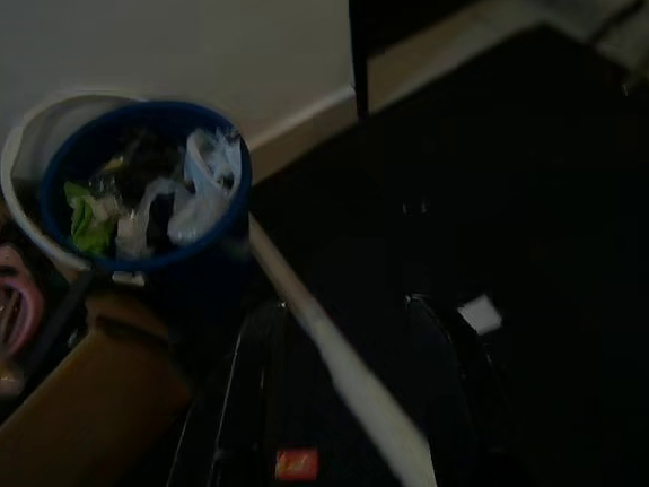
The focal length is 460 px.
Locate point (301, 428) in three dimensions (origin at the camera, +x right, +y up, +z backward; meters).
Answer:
(-0.037, -0.305, -0.749)

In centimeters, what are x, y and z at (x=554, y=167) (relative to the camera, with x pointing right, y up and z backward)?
(45.4, 14.9, -91.2)

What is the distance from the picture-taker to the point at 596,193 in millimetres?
880

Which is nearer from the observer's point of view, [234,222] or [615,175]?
[234,222]

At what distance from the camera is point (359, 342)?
0.803 metres

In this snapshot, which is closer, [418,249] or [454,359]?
[454,359]

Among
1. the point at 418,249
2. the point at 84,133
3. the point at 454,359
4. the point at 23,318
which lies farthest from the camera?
the point at 418,249

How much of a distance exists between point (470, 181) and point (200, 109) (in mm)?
534

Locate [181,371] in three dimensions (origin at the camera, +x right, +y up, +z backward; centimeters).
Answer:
(-24.3, -21.6, -76.5)

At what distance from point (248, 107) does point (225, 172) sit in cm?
25.7

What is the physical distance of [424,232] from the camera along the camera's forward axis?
2.886ft

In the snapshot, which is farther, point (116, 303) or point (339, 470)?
point (339, 470)

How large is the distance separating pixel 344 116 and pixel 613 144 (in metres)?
0.542

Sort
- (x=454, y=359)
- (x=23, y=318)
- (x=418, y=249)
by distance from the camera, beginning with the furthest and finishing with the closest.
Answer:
(x=418, y=249), (x=23, y=318), (x=454, y=359)

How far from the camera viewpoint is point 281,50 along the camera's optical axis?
0.819 metres

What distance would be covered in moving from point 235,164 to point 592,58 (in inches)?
34.35

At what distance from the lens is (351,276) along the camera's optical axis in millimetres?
860

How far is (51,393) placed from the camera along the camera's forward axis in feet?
1.589

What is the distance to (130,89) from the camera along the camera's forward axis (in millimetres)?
702

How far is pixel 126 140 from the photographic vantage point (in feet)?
2.300

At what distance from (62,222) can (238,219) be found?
242 mm

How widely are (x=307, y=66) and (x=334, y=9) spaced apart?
108 mm

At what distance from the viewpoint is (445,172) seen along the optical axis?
0.935 m
